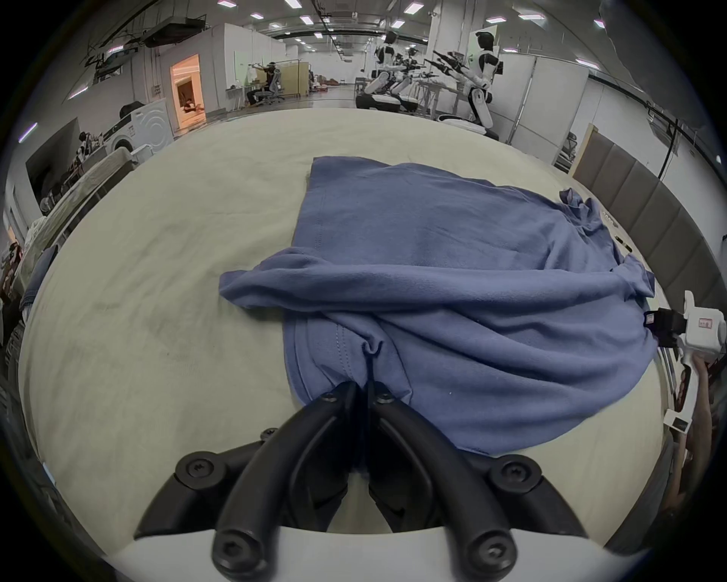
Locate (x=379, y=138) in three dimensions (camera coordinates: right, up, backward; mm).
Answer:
(30, 290, -338)

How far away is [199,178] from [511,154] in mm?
862

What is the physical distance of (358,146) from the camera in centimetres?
29.5

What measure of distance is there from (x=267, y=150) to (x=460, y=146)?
421 millimetres

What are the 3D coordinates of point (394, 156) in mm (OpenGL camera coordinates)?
(45, 199, -274)

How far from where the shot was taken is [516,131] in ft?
6.633

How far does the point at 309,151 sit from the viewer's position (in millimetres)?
267

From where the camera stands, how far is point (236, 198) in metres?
0.185

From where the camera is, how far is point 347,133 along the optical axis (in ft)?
1.136

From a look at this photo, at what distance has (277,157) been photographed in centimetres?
25.4

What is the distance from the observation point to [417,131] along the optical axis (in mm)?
428

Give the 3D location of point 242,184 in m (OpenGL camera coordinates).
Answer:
(-0.139, 0.124, -0.203)

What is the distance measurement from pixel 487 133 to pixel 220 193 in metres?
2.646

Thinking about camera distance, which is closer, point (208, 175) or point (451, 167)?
point (208, 175)

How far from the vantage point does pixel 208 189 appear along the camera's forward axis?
19.8 centimetres

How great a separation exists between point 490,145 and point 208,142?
0.823m

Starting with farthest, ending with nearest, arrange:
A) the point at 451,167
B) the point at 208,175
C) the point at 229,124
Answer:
the point at 229,124 > the point at 451,167 > the point at 208,175

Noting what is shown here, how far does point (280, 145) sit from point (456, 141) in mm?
425

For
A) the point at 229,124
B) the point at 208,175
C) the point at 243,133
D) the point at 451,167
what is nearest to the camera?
the point at 208,175

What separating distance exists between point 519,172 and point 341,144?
1.367ft

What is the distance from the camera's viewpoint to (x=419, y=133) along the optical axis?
41.2cm
